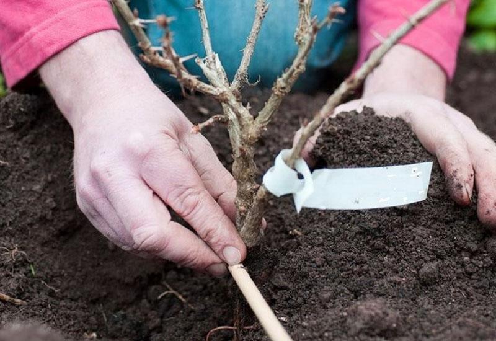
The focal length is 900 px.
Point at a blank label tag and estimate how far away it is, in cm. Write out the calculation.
Pixel: (349, 185)
Edges: (263, 183), (428, 186)
Apparent size = sqrt((428 - 263)**2 + (186 - 183)**2) = 165 px
True size ~ 10.8 cm
Depth = focal length * true size / apparent size = 900 * 10.8 / 165 = 58.9 cm
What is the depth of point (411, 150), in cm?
60.8
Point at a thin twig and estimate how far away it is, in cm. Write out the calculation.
Pixel: (299, 61)
Edges: (256, 134), (335, 4)
Apparent size = sqrt((335 - 256)**2 + (134 - 4)**2) = 152 px
True size ~ 8.9 cm
Depth = focal length * true size / apparent size = 900 * 8.9 / 152 = 52.7 cm
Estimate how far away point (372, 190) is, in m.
0.59
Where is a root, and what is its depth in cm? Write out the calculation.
Pixel: (175, 294)
Edges: (163, 284), (194, 307)
Apparent size = sqrt((194 - 163)**2 + (307 - 284)**2) = 39 px
True size ~ 2.7 cm
Depth = focal length * true size / apparent size = 900 * 2.7 / 39 = 62.3 cm
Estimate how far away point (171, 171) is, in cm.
55.0
